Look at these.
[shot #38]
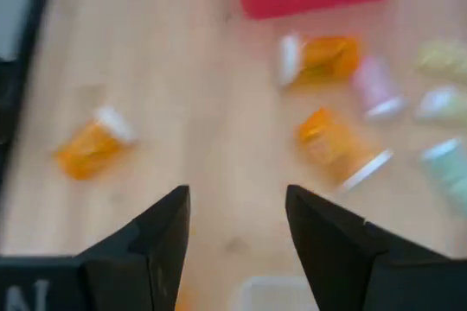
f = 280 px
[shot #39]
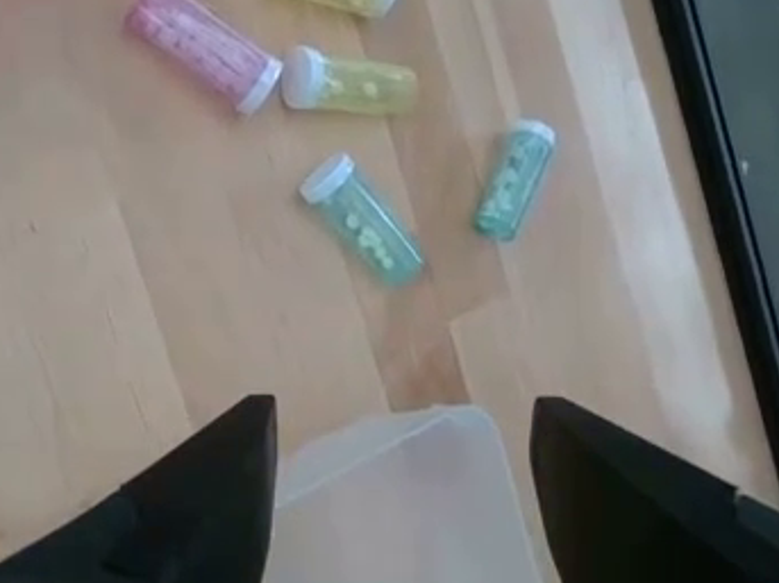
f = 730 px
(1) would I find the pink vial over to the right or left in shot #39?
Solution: Left
